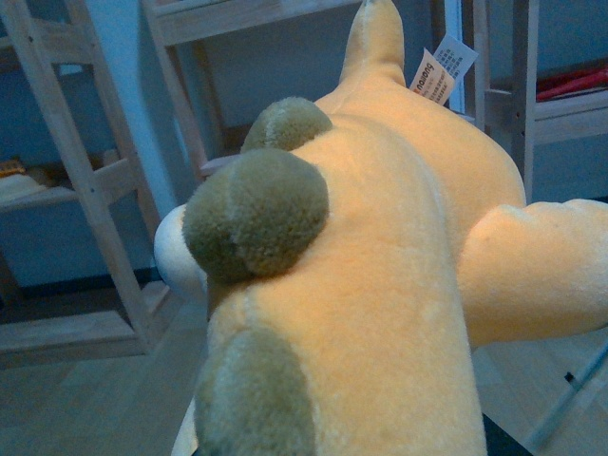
the plush animal at pixel 381,286 depth from viewpoint ... 7.0 centimetres
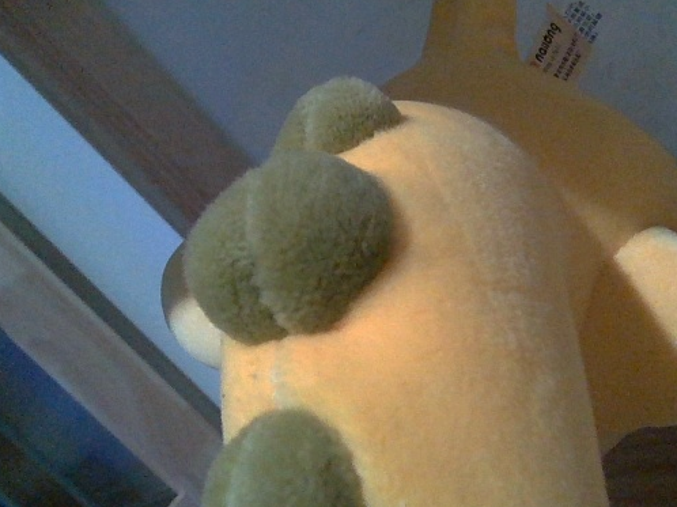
the spot at pixel 422,242 depth from viewpoint ... 7.1 centimetres
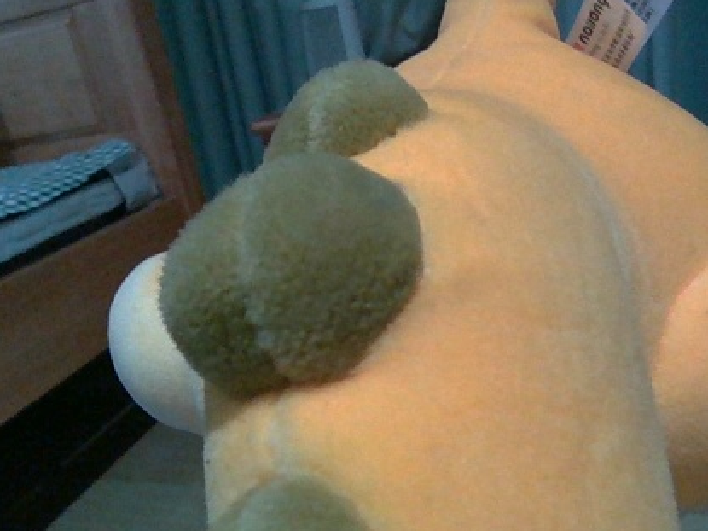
the spot at pixel 408,229 depth from viewpoint ... 6.8 centimetres
